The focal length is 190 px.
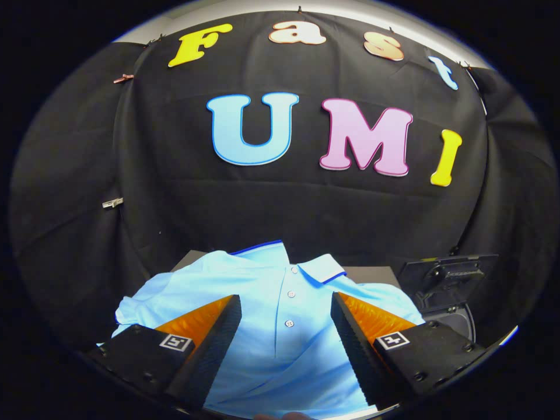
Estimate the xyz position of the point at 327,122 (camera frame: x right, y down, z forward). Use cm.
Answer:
(16.8, -36.3, 59.5)

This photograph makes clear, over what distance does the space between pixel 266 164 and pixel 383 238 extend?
0.642 metres

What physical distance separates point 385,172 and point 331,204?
0.272 m

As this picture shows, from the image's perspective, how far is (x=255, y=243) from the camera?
2.640 ft

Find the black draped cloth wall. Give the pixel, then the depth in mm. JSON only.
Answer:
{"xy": [283, 210], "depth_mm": 740}

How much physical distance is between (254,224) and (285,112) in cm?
51.2

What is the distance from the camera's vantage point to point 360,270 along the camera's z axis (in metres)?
0.282

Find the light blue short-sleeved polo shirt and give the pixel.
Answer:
[259,292]

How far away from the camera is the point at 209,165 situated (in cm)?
65.7

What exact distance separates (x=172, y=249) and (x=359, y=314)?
3.221ft

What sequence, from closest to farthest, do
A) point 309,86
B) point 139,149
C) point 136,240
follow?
point 309,86
point 139,149
point 136,240

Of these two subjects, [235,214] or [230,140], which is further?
[235,214]

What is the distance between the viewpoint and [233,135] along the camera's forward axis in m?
0.607

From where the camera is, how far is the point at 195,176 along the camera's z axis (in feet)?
2.217

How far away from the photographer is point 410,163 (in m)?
0.618

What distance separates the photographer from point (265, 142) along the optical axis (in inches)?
24.61

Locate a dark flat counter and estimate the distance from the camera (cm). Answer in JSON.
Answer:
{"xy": [376, 273], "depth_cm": 27.2}

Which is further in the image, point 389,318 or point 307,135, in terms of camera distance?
point 307,135

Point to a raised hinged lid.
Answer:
[449,286]

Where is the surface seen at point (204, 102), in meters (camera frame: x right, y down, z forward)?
(-0.285, -0.458, 0.542)

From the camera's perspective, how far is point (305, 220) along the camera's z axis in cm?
75.8
